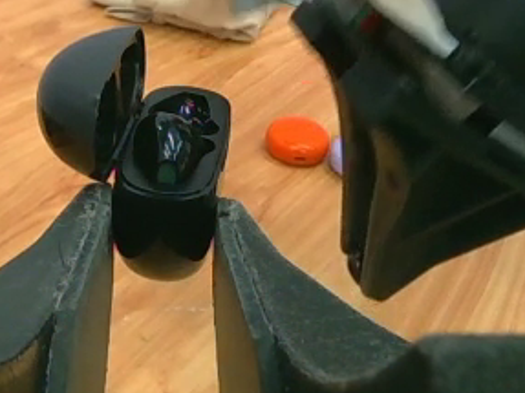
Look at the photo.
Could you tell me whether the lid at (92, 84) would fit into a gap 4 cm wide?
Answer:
yes
